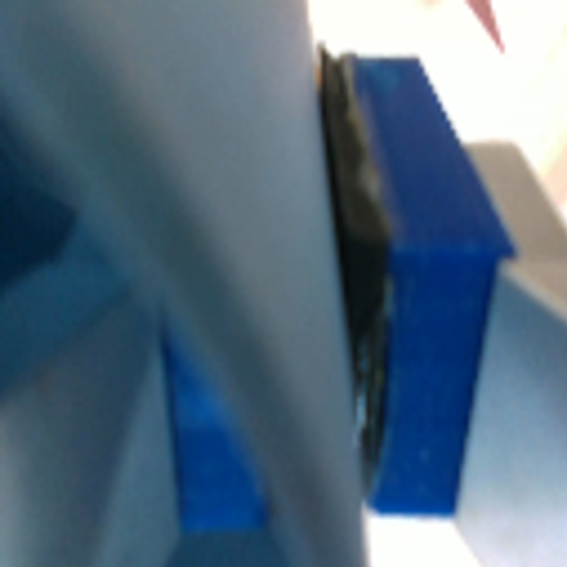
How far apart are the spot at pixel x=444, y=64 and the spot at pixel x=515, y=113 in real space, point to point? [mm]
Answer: 60 mm.
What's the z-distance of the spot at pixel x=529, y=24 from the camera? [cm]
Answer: 36.3 cm.
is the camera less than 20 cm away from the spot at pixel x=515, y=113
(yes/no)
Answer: No.
